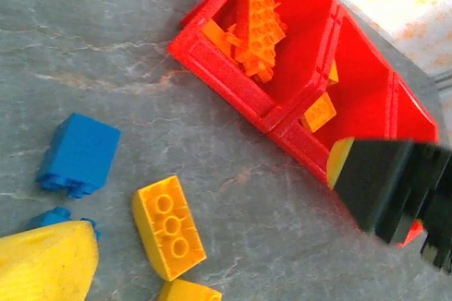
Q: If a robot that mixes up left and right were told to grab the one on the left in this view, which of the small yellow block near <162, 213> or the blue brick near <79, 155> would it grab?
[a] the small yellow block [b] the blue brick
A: a
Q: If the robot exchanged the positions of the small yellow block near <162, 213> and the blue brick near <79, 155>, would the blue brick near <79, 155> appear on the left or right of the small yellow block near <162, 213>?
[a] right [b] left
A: a
